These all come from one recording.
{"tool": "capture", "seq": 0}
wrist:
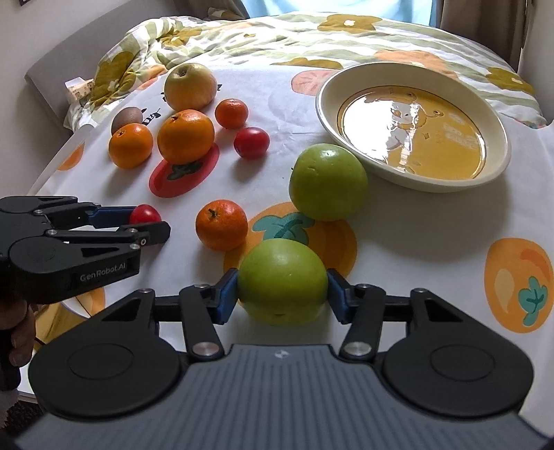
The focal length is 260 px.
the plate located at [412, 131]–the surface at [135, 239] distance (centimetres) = 26.1
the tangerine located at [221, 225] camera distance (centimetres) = 17.7
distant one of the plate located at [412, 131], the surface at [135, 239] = plate located at [412, 131]
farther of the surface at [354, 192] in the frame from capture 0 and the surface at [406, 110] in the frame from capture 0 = surface at [406, 110] in the frame from capture 0
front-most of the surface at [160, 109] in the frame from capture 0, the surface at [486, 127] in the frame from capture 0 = surface at [486, 127] in the frame from capture 0
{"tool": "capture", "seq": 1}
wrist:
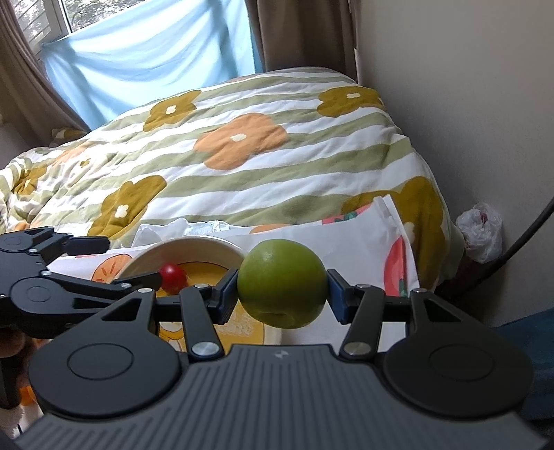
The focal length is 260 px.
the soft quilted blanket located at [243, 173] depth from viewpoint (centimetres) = 66.3
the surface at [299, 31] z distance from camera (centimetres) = 104.0
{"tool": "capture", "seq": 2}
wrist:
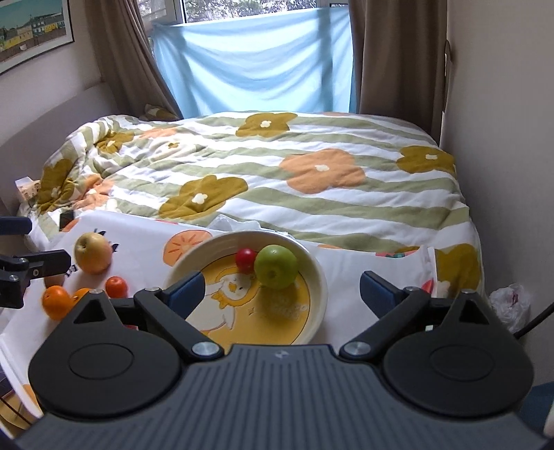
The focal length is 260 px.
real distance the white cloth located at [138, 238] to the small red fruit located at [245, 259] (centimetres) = 23.0
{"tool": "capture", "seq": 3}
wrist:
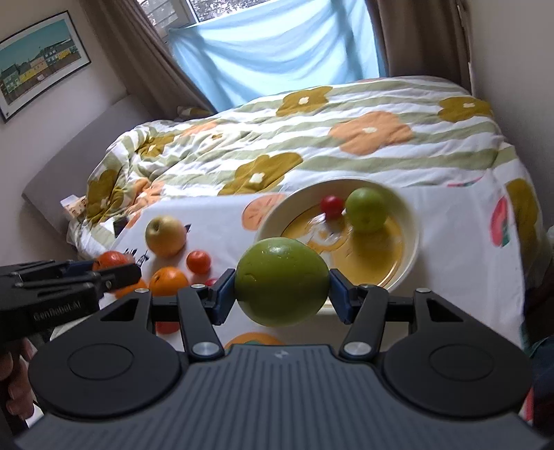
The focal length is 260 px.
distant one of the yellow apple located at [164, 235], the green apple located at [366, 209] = yellow apple
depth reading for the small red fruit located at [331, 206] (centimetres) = 33.9
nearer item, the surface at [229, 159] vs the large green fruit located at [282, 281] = large green fruit located at [282, 281]
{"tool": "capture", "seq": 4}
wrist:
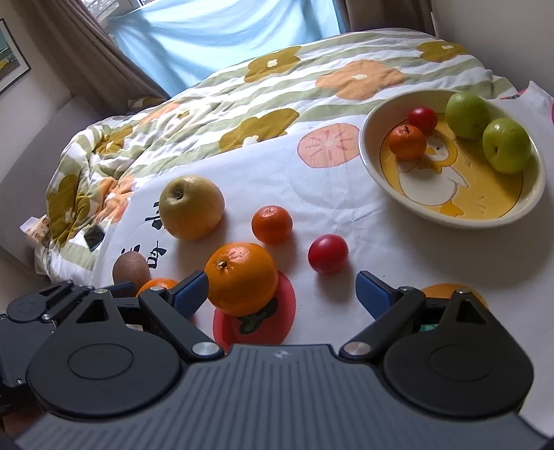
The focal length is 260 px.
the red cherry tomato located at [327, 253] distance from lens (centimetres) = 19.5
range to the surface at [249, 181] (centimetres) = 31.1
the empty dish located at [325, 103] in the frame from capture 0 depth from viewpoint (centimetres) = 23.3
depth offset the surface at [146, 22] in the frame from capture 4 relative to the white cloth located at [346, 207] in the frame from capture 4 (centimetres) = 84.7
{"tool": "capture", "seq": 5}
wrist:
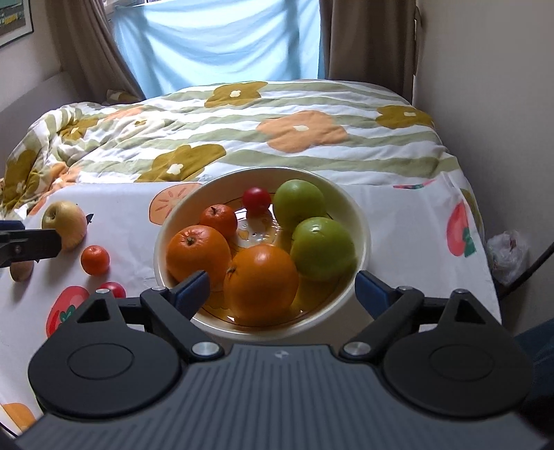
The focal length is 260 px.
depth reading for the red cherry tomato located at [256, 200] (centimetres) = 27.8
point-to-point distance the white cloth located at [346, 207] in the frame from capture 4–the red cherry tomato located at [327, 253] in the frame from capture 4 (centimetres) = 6.3
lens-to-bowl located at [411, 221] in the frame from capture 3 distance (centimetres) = 27.2
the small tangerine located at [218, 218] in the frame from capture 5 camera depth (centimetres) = 25.0
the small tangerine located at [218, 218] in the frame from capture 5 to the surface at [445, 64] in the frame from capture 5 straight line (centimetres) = 112.9
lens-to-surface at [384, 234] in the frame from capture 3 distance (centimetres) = 29.8
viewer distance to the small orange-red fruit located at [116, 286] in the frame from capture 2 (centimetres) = 30.8
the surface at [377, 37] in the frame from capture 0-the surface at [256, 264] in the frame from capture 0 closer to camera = surface at [256, 264] in the frame from capture 0
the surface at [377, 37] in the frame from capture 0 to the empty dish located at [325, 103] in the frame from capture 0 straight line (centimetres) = 86.3
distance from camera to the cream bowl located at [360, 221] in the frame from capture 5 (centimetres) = 23.3
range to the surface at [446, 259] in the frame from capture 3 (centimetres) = 24.9
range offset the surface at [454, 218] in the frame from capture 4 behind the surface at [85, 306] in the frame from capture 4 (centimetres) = 8.9
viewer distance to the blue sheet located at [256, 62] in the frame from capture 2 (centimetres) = 138.1
